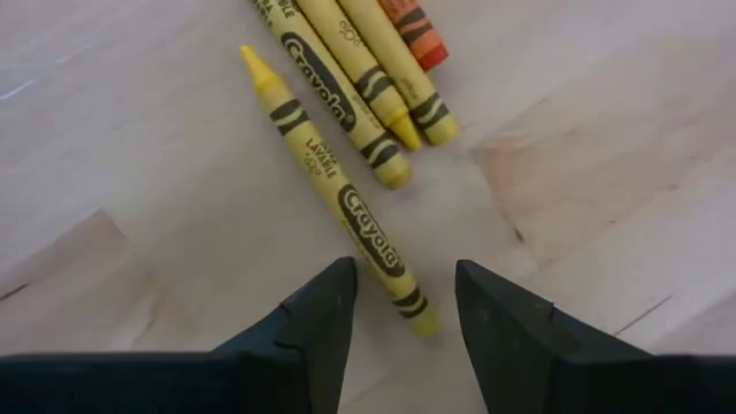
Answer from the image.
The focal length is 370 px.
Roughly how long would you say the yellow crayon at <280, 104> is?
Answer: 9.3 cm.
